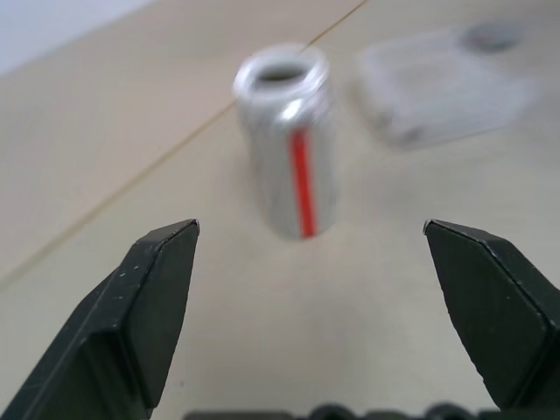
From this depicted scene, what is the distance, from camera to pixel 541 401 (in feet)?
0.20

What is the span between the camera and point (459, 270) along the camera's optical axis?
0.283 ft

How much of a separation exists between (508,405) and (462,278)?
0.03m

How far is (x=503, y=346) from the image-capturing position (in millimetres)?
69

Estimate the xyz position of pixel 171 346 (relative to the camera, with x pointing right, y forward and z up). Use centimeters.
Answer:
(-2.5, 7.8, -3.1)

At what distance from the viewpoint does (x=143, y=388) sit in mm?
66

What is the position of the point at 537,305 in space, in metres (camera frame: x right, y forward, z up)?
(0.046, 0.061, -0.017)

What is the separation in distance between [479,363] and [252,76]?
0.15m

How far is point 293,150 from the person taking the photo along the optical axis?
6.82 inches

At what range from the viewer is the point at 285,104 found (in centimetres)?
15.8

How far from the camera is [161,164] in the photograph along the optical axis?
293mm

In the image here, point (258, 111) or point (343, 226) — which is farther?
point (343, 226)

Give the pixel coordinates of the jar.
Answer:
(289, 138)

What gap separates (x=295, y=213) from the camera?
0.20 m

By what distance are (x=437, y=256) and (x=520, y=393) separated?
0.135 ft

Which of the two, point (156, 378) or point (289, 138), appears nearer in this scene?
point (156, 378)

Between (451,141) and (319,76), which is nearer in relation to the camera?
(319,76)
